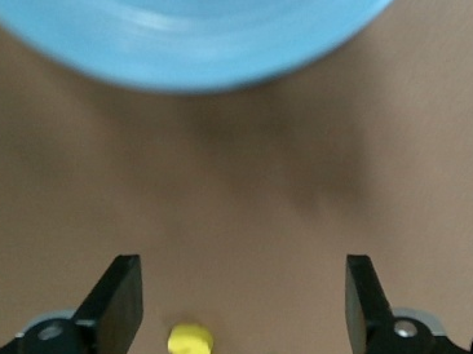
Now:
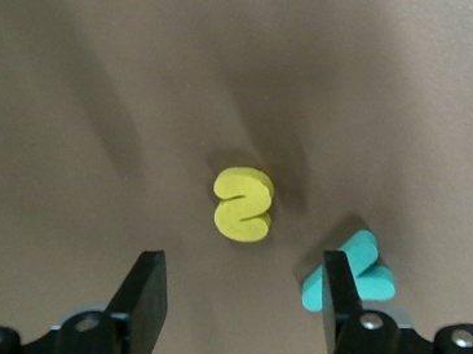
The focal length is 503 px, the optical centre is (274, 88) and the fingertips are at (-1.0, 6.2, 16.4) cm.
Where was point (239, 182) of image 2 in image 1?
[187, 340]
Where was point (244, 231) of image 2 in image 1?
out of view
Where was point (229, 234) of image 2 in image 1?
out of view
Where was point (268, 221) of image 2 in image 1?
out of view
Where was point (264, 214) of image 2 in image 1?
out of view
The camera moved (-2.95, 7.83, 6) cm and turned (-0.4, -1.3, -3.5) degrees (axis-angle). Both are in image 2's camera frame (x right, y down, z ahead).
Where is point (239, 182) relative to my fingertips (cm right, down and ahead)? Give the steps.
Match in image 1: (187, 340)
Lens distortion: small
Without the rotation = (187, 340) rotated by (0.4, 1.3, 3.5) degrees = (184, 329)
Shift in y = 329 - 182 = 147 px
Pixels from centre = 329 - 88 = 241 px
Depth = (focal length * move down - pixels from centre * move ahead) / shift = (503 * 7.83 - 241 * 6) / 147 = (3938.49 - 1446) / 147 = 2492.49 / 147 = 17.0 cm
Right of the camera = (x - centre x) * depth / focal length = (239 - 274) * 17.0 / 503 = -1.2 cm
Down from the camera = (y - centre y) * depth / focal length = (182 - 88) * 17.0 / 503 = 3.2 cm
From the fingertips = (right, down, depth) - fingertips = (-1.2, 3.2, 17.0) - (-1.0, 6.2, 16.4) = (-0.2, -3.0, 0.6) cm
Between the fingers? no
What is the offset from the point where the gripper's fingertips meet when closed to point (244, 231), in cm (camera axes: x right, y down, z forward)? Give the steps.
Match in image 1: out of view, so can't triangulate
Depth by eye ≈ 16.8 cm
Right of the camera = (x - centre x) * depth / focal length = (244 - 274) * 16.8 / 503 = -1.0 cm
Down from the camera = (y - centre y) * depth / focal length = (231 - 88) * 16.8 / 503 = 4.8 cm
From the fingertips = (right, down, depth) - fingertips = (-1.0, 4.8, 16.8) - (-1.0, 6.2, 16.4) = (0.0, -1.4, 0.4) cm
Between the fingers? maybe
